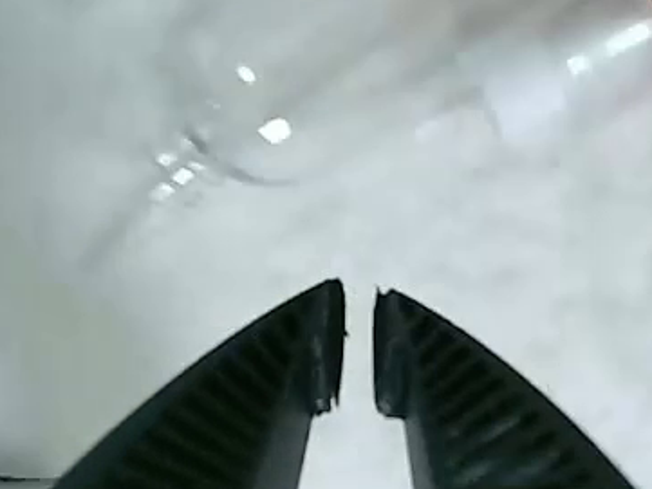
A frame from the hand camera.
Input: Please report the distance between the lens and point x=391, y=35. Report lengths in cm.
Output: 19.0 cm
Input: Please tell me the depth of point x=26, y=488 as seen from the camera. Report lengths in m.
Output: 0.224 m
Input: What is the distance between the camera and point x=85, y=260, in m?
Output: 0.214 m
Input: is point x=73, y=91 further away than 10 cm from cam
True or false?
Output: true
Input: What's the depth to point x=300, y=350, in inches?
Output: 4.6 in
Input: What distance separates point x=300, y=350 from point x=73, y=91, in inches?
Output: 4.4 in
